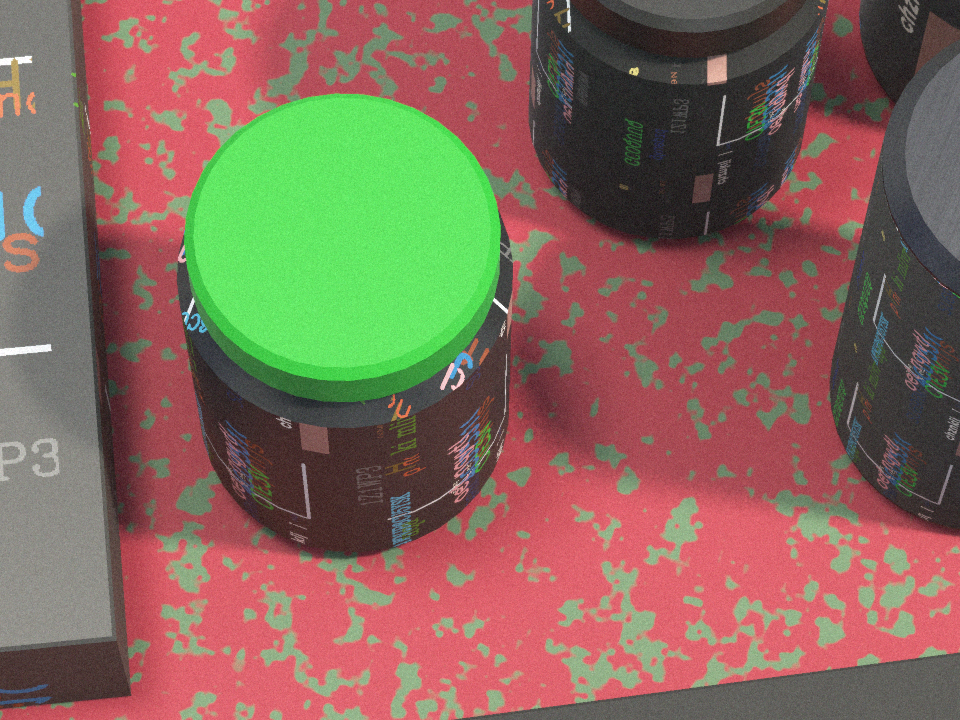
**Next, the distance between the jar at pixel (348, 321) and point (587, 147). (in centimeters)**
10.2 cm

**What depth would a depth sensor at the camera report for the jar at pixel (348, 321) in centimeters?**
73.4 cm

**Are the camera and point (614, 183) separated by more than 150 cm?**
no

**Is the gap between the camera and point (66, 0) smaller than 200 cm?**
yes

